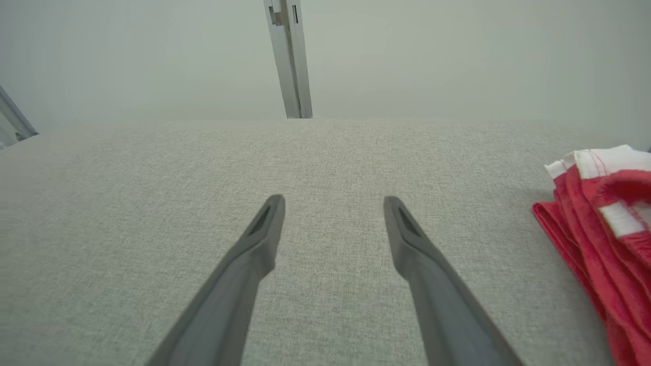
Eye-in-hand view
[request] Quick one: depth of point x=155, y=263?
[reply] 0.191m
[request] What's the distance to point x=51, y=216 from the camera position?
[reply] 0.245m
[request] Which is closer to the camera if you compare point x=529, y=220 and point x=373, y=27?
[reply] Point x=529, y=220
[request] Between point x=388, y=23 and point x=95, y=230, which is nearer the lens?
[reply] Point x=95, y=230
[request] Could you work out the distance between point x=529, y=220 and point x=95, y=230?
[reply] 0.376m
[request] Say the depth of point x=230, y=324.
[reply] 0.062m
[request] Roughly how far is point x=51, y=216 from point x=373, y=27 in the actual scene?
[reply] 0.625m
